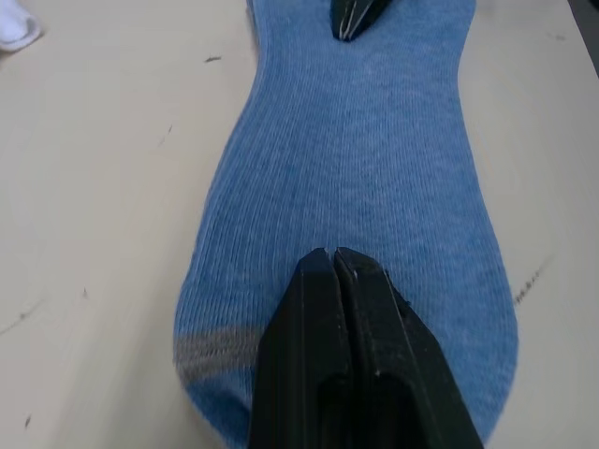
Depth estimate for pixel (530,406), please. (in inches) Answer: 3.3 inches.
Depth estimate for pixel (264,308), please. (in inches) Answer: 3.4 inches.
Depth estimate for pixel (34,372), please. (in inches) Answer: 3.7 inches.
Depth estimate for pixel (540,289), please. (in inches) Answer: 3.9 inches.
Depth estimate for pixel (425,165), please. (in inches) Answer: 4.6 inches.
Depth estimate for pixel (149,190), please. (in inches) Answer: 4.8 inches.
